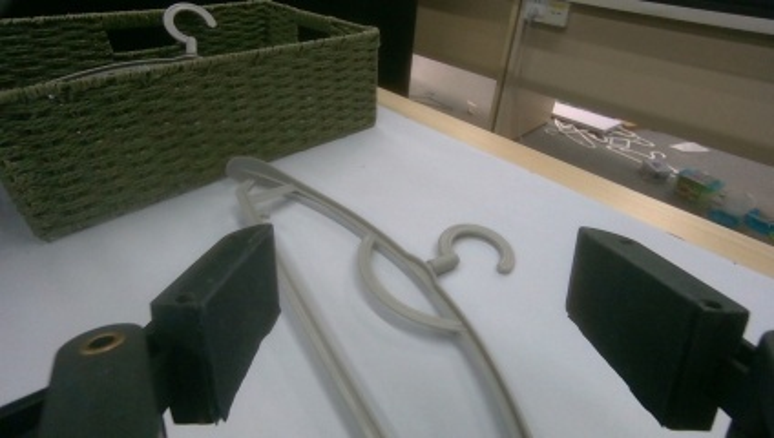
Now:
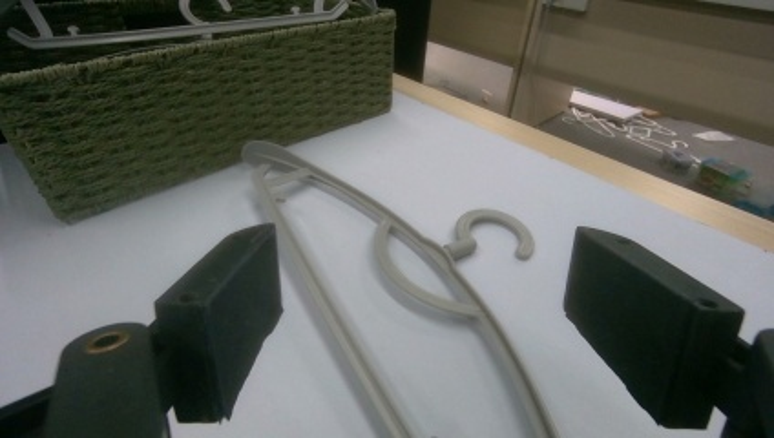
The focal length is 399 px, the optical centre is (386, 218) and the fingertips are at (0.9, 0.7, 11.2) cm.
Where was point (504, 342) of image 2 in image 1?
[485, 356]
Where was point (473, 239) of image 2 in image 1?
[455, 255]
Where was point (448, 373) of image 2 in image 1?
[430, 388]
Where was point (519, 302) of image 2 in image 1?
[500, 316]
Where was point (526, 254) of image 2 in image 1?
[507, 269]
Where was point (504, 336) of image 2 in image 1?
[485, 351]
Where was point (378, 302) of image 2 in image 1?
[362, 317]
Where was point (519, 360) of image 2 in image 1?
[499, 374]
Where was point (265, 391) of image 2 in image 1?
[250, 408]
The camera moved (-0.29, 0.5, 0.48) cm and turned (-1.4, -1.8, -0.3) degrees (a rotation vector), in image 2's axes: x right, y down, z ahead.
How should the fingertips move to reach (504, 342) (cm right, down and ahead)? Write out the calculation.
In image 1: (485, 356)
Lens distortion: small
Corrected for the turn = (485, 356) rotated by (1.4, 1.8, 0.3) degrees = (497, 347)
Disparity in x = 497 - 504 = -7 px, too small to triangulate
Depth: about 24.2 cm
Right of the camera = (x - centre x) * depth / focal length = (504 - 386) * 24.2 / 399 = 7.2 cm
Down from the camera = (y - centre y) * depth / focal length = (342 - 218) * 24.2 / 399 = 7.5 cm
From the fingertips = (right, down, depth) - fingertips = (7.2, 7.5, 24.2) - (0.9, 0.7, 11.2) = (6.3, 6.8, 13.0) cm
Between the fingers? no
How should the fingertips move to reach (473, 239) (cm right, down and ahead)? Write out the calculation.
In image 1: (455, 255)
Lens distortion: small
Corrected for the turn = (455, 255) rotated by (1.4, 1.8, 0.3) degrees = (468, 246)
Disparity in y = 246 - 239 = 7 px, too small to triangulate
Depth: about 31.2 cm
Right of the camera = (x - centre x) * depth / focal length = (473 - 386) * 31.2 / 399 = 6.8 cm
Down from the camera = (y - centre y) * depth / focal length = (239 - 218) * 31.2 / 399 = 1.6 cm
From the fingertips = (right, down, depth) - fingertips = (6.8, 1.6, 31.2) - (0.9, 0.7, 11.2) = (5.9, 0.9, 20.0) cm
Between the fingers? no
